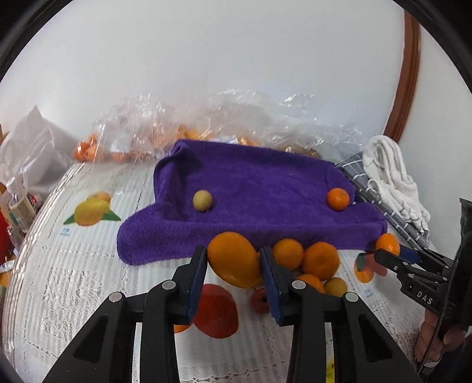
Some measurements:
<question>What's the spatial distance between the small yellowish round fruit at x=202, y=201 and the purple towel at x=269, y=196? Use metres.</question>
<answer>They're about 0.110 metres apart.</answer>
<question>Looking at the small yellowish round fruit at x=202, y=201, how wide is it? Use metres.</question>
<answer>About 0.024 metres across.</answer>
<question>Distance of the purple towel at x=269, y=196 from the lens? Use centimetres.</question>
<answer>27.1 centimetres from the camera.</answer>
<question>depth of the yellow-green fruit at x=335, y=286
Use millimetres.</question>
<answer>146 millimetres.</answer>
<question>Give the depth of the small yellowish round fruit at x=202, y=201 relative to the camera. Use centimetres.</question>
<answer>Close to 20.9 centimetres.</answer>
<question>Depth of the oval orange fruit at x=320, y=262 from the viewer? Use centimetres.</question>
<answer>Around 15.6 centimetres.</answer>
